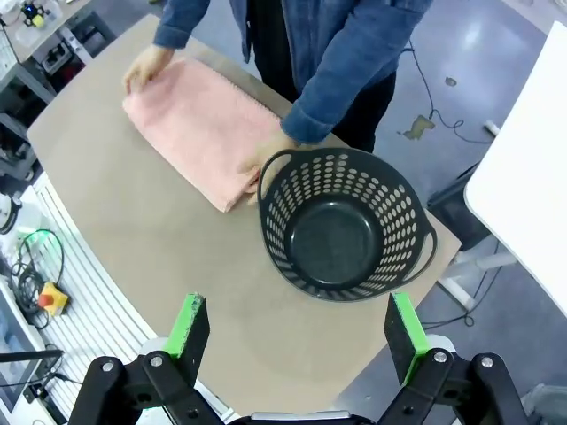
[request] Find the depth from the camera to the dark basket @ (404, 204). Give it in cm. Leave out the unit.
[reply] 50.6
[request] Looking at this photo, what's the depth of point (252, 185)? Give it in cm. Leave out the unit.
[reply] 69.0
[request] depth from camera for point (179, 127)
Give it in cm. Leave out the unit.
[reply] 72.5
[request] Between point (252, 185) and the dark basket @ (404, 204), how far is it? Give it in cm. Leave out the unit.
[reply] 32.7
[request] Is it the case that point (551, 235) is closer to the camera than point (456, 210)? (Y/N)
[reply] Y.
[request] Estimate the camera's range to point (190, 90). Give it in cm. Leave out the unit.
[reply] 74.6
